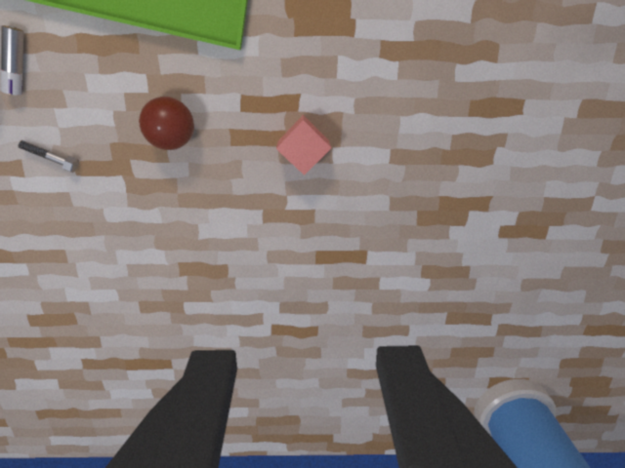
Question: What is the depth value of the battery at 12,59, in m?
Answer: I'd estimate 0.326 metres.

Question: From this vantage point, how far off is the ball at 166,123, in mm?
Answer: The camera is 320 millimetres from the ball at 166,123.

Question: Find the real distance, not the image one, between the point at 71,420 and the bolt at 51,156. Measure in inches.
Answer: Just about 12.8 inches.

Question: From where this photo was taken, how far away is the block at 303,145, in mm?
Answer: The depth is 340 millimetres.

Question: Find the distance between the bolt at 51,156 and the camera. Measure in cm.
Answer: It's about 36.0 centimetres away.

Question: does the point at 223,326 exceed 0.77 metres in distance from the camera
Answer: No

